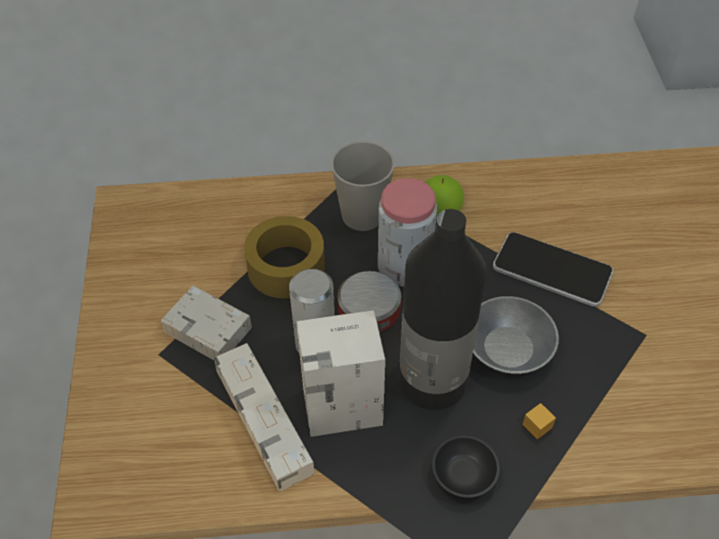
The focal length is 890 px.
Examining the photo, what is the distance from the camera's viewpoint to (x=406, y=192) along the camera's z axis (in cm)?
114.8

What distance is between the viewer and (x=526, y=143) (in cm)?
231.8

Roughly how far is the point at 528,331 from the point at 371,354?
28.8 centimetres

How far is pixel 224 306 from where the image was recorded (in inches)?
46.53

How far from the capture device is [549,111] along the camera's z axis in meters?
2.392

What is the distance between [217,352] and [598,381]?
0.491 metres

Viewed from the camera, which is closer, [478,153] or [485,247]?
[485,247]

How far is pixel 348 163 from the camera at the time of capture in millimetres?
1281

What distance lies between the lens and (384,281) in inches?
47.26

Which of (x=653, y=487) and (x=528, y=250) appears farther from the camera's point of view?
(x=528, y=250)

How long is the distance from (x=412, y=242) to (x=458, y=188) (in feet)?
0.543

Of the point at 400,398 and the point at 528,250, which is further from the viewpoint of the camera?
the point at 528,250

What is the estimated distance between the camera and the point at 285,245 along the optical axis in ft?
4.206

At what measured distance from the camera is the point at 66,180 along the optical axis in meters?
2.242

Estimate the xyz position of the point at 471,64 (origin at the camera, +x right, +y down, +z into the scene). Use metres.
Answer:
(0.317, -0.581, 2.517)

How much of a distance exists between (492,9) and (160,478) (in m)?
2.018

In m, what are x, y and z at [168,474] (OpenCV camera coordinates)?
(-0.229, 0.246, 1.066)
